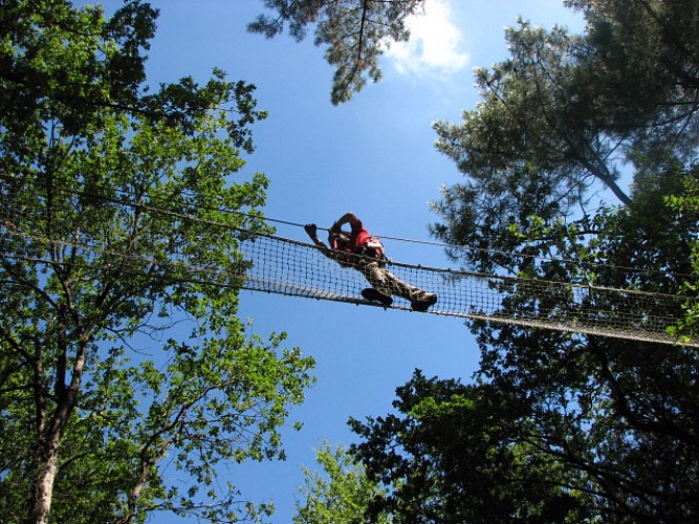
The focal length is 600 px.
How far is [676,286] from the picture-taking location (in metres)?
7.72

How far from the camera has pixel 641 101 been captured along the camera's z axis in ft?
30.2

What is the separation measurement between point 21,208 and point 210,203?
173 inches

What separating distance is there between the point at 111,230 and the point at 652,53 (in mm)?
8389

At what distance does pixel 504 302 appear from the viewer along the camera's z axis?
871 cm

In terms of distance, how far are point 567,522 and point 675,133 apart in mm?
6267

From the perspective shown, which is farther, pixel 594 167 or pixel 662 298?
pixel 594 167

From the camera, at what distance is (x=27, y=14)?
6.54 meters

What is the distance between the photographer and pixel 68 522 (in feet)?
25.3

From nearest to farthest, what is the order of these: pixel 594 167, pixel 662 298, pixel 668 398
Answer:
pixel 662 298 < pixel 668 398 < pixel 594 167

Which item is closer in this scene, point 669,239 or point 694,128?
point 669,239

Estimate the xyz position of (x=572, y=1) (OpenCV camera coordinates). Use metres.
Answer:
(3.80, -4.43, 10.20)

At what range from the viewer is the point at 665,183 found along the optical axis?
7957 millimetres

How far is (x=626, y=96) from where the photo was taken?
9.27m

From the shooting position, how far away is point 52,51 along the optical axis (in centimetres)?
816

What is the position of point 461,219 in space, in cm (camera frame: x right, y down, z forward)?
(190, -72, 1016)

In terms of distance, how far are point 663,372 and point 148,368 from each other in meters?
7.32

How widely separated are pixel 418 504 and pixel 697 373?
407 cm

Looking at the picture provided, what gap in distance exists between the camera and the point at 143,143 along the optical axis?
9.38m

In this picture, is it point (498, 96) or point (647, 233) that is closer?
point (647, 233)

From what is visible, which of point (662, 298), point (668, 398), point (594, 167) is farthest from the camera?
point (594, 167)

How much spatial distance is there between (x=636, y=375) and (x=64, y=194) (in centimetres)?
829

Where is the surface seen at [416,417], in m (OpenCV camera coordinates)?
(0.86, 1.99, 7.68)
